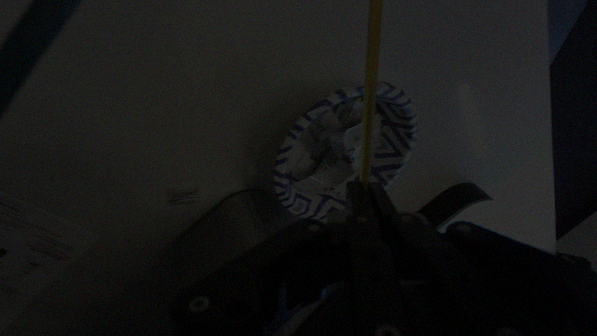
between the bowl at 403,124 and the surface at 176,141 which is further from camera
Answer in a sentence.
Measured from the camera, the farther of the bowl at 403,124 and the surface at 176,141 is the bowl at 403,124.
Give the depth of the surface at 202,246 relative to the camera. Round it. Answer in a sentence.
Measured from the camera, the surface at 202,246 is 31 centimeters away.
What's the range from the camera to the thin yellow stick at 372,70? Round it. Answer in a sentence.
The depth of the thin yellow stick at 372,70 is 16 centimeters.
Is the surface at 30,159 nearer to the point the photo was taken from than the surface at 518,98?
Yep
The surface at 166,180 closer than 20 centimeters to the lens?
Nope
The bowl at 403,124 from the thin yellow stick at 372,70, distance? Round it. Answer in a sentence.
The actual distance between the bowl at 403,124 and the thin yellow stick at 372,70 is close to 18 centimeters.
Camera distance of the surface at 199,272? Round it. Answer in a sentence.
Measured from the camera, the surface at 199,272 is 30 centimeters away.
